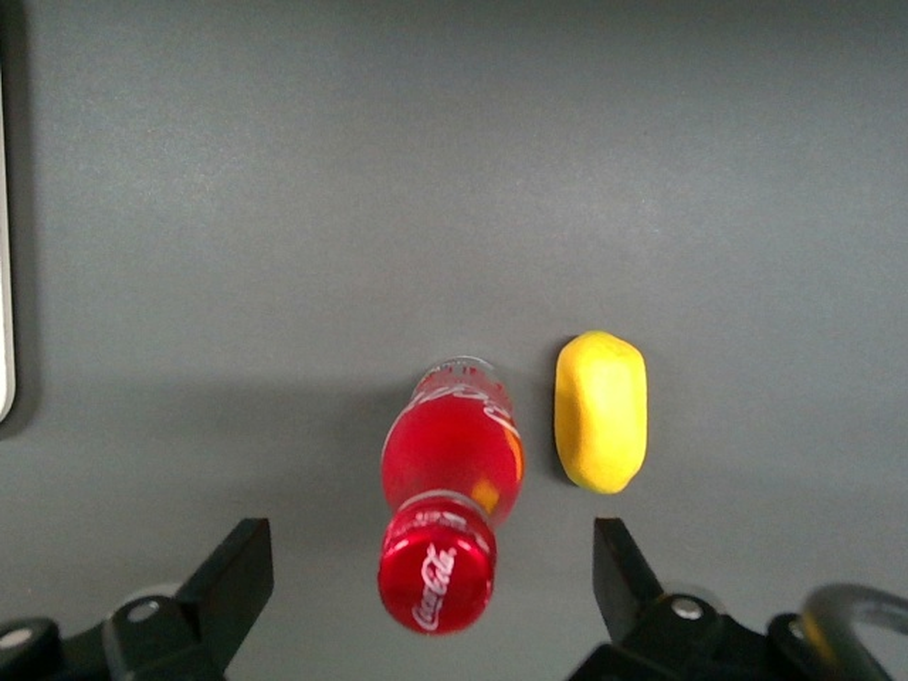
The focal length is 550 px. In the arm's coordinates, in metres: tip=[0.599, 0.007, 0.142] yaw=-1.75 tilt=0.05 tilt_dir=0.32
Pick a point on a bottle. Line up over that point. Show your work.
Bottle: pixel (451, 454)
Spot straight below the gripper: (426, 528)
Gap right in the picture ≈ 0.007 m
Gap up in the picture ≈ 0.018 m
Picture right, in the arm's axes = (cos(yaw), sin(yaw)) = (cos(-1.75), sin(-1.75)) = (-0.178, -0.984)
Picture up, in the arm's axes = (-sin(yaw), cos(yaw)) = (0.984, -0.178)
Move = gap right * picture right + gap up * picture up = 0.007 * (-0.178, -0.984) + 0.018 * (0.984, -0.178) = (0.016, -0.010) m
New position = tip + move = (0.599, 0.007) + (0.016, -0.010) = (0.615, -0.003) m
Distance to move = sqrt(0.016^2 + (-0.010)^2) = 0.019 m
Lined up before the move (within 0.02 m)? 0.019 < 0.02, so yes
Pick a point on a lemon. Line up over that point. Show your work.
Lemon: pixel (600, 372)
Spot straight below the gripper: (426, 528)
Gap right in the picture ≈ 0.073 m
Gap up in the picture ≈ 0.027 m
Picture right, in the arm's axes = (cos(yaw), sin(yaw)) = (cos(-1.75), sin(-1.75)) = (-0.178, -0.984)
Picture up, in the arm's axes = (-sin(yaw), cos(yaw)) = (0.984, -0.178)
Move = gap right * picture right + gap up * picture up = 0.073 * (-0.178, -0.984) + 0.027 * (0.984, -0.178) = (0.014, -0.077) m
New position = tip + move = (0.599, 0.007) + (0.014, -0.077) = (0.613, -0.070) m
Distance to move = sqrt(0.014^2 + (-0.077)^2) = 0.078 m
Lined up before the move (within 0.02 m)? 0.078 >= 0.02, so no
